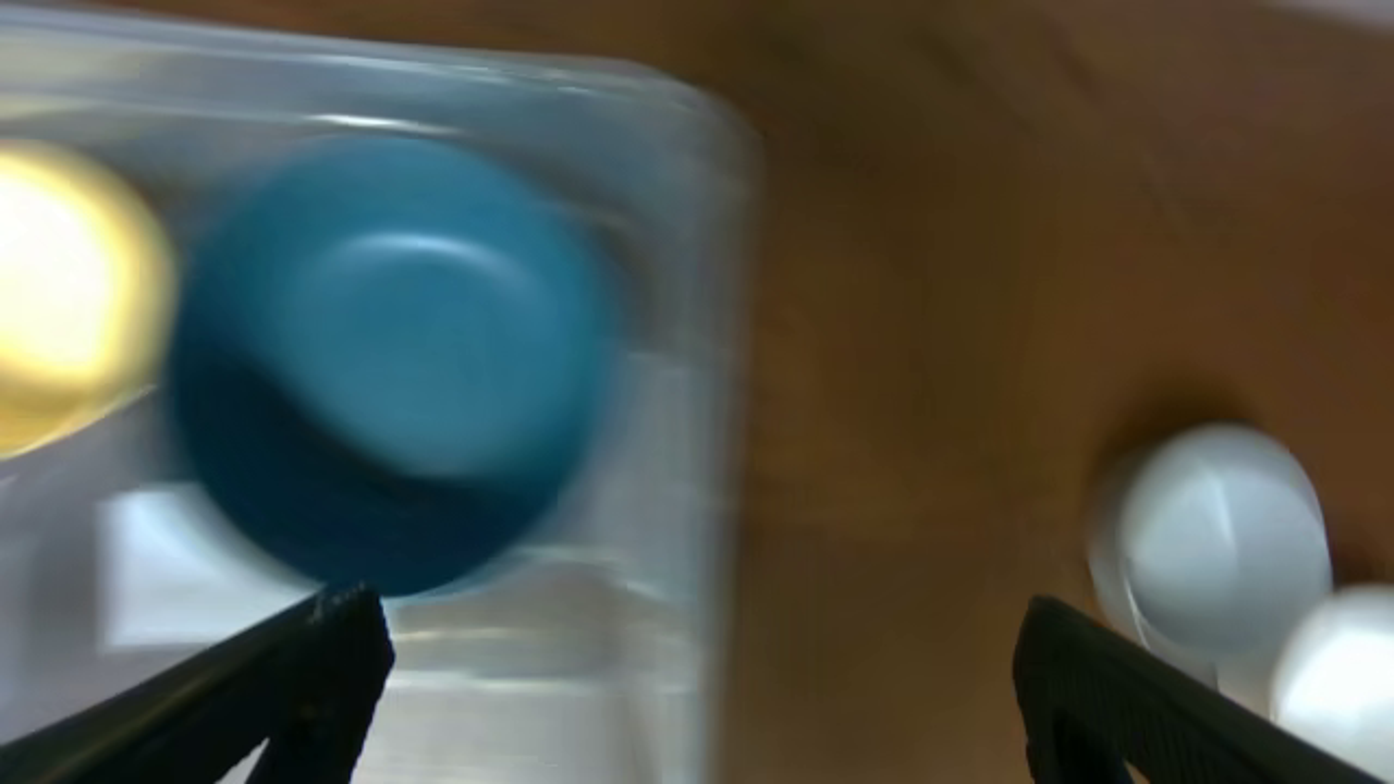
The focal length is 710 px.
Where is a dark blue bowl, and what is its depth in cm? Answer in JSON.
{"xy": [395, 349], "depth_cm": 31.9}
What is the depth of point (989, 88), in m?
0.388
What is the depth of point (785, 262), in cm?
37.2
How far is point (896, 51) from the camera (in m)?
0.379
